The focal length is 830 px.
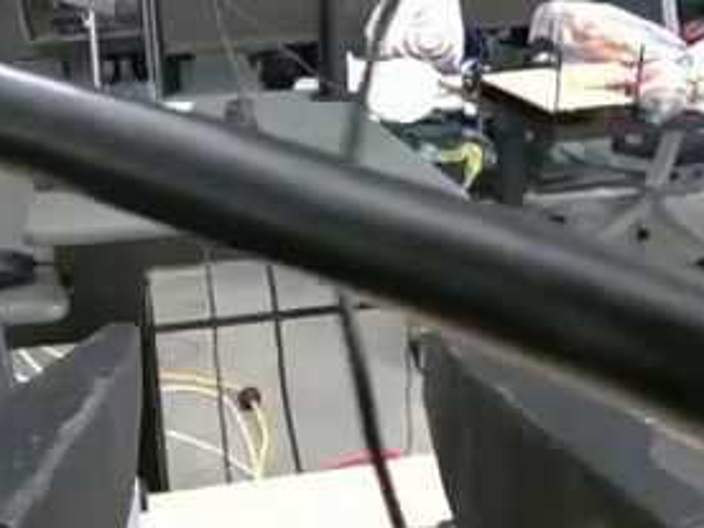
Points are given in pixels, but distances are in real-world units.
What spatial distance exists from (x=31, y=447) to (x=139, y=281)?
2.625 ft

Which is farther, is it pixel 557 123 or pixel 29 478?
pixel 557 123

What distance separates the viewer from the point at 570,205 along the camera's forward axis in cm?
359.6

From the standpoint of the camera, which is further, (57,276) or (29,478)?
(57,276)

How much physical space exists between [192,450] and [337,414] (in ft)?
1.400

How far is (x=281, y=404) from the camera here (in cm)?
233.4

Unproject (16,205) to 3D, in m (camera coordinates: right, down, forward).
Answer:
(-0.386, -0.067, 0.900)

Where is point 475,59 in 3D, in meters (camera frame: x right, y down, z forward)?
(0.419, -0.717, 2.958)

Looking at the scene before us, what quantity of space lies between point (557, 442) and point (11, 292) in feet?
2.771

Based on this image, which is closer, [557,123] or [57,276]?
[57,276]

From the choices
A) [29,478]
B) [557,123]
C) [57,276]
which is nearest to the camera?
[29,478]

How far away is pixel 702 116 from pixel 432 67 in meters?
1.001

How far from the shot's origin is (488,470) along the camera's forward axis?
9.0 centimetres

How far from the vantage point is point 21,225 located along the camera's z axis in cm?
86.4

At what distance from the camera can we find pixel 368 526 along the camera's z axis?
2.340 ft

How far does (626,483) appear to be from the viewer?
69 mm

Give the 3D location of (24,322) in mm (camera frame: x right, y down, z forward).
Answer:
(-339, 62, 817)

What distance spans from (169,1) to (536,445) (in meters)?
3.219

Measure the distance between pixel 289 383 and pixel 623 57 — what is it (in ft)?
4.158

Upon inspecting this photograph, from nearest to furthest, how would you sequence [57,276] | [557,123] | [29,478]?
[29,478], [57,276], [557,123]

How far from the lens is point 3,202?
0.905 metres

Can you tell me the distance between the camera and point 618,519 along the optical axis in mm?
68

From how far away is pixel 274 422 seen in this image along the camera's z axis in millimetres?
2247
